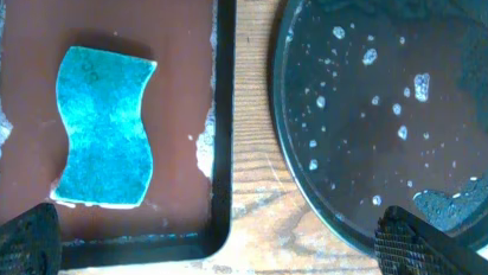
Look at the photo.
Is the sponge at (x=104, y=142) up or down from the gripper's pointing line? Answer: Down.
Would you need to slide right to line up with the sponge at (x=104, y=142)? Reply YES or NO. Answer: NO.
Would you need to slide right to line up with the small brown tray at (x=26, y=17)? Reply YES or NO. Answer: NO.
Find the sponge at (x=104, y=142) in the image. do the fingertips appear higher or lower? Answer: Lower.
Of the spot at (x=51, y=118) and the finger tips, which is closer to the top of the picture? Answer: The spot at (x=51, y=118).
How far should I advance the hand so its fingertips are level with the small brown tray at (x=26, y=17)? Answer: Approximately 9 in.
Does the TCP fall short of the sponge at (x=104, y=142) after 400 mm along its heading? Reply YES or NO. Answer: NO.
